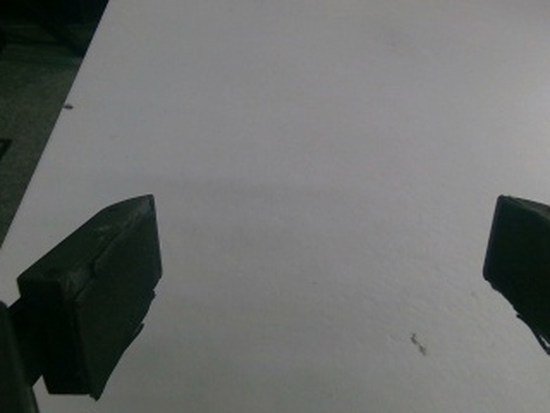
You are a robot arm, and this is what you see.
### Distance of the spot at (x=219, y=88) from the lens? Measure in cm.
around 21.2 cm

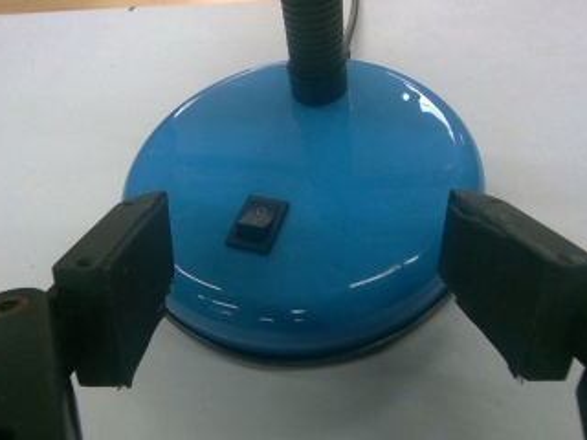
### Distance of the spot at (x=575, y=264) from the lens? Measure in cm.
around 6.9 cm

